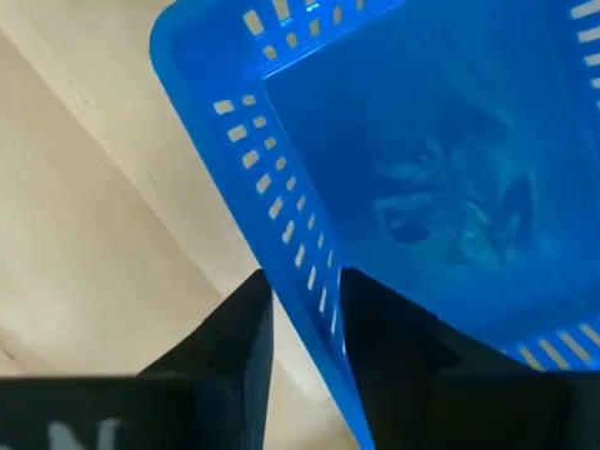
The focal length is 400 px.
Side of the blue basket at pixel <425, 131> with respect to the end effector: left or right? I'd say right.
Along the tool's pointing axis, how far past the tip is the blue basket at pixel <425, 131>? About 41mm along the axis.
